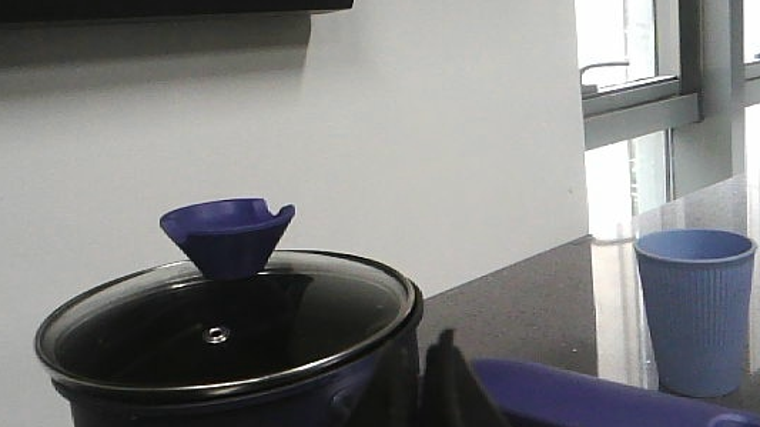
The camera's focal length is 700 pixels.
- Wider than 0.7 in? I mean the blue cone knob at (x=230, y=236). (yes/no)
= yes
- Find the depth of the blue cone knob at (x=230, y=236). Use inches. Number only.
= 11.8
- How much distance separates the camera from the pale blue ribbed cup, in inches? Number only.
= 18.6
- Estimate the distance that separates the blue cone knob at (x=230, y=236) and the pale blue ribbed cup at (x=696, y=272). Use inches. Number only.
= 12.6
